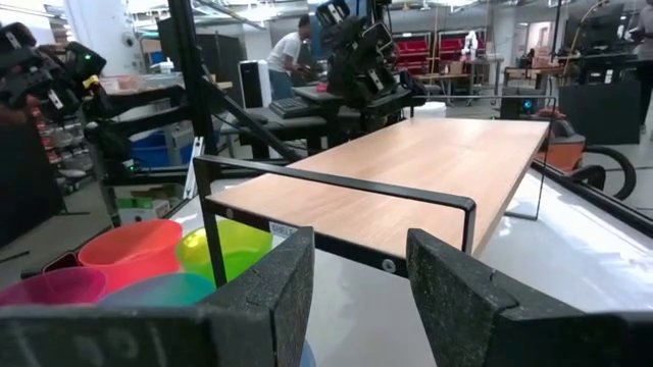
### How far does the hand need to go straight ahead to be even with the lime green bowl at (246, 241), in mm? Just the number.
285

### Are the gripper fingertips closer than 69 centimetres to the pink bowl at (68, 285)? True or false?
true

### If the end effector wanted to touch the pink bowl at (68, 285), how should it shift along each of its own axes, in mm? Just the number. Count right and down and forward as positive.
-306, 182, 210

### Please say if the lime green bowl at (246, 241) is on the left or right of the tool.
left

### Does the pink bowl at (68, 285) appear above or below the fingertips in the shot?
below

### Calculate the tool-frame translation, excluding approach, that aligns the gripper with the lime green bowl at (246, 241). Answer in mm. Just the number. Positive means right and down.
-120, 166

